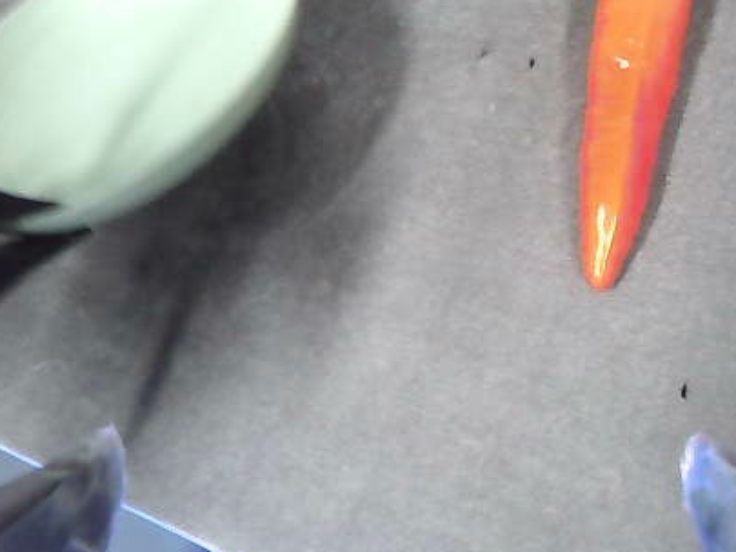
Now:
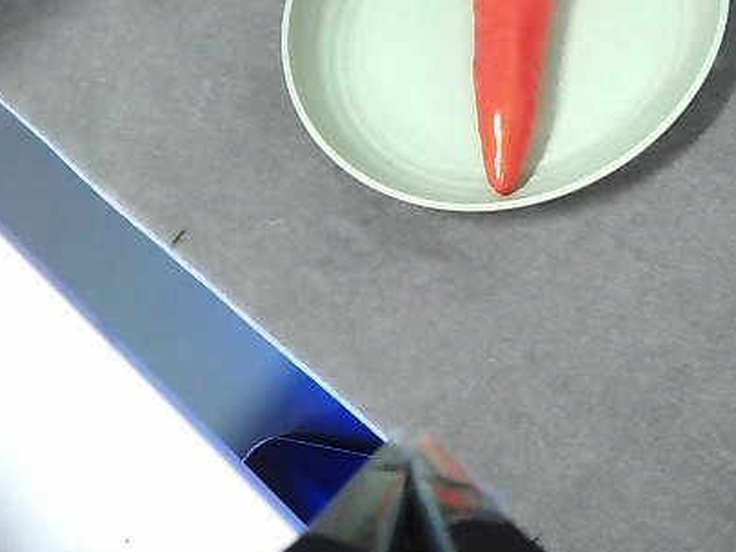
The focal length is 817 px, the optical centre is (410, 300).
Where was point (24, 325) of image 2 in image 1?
out of view
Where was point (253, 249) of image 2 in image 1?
[26, 397]
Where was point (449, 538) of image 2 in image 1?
on the gripper
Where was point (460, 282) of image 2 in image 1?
[213, 365]
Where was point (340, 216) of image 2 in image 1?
[96, 341]
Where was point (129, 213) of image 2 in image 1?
out of view
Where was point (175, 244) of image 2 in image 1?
out of view
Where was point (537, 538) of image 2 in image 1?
out of view
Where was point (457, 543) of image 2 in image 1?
on the gripper
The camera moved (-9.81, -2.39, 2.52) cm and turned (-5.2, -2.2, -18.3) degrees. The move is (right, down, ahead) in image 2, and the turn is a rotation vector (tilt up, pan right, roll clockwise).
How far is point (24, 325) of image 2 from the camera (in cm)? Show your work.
Match in image 1: out of view, so can't triangulate
Estimated depth ≈ 39.4 cm
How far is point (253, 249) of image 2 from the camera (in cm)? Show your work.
Match in image 1: (26, 397)
Lens distortion: small
With the camera's turn undone = (26, 397) rotated by (5.2, 2.2, 18.3) degrees = (64, 205)
Disparity in x = 64 - 253 = -189 px
Pixels from centre = 64 - 410 = -346 px
Depth = (focal length · move right - pixels from centre · move ahead) / disparity = (817 · (-9.81) - (-346) · 2.52) / (-189) = (-8014.77 - (-871.92)) / (-189) = -7142.85 / (-189) = 37.8 cm
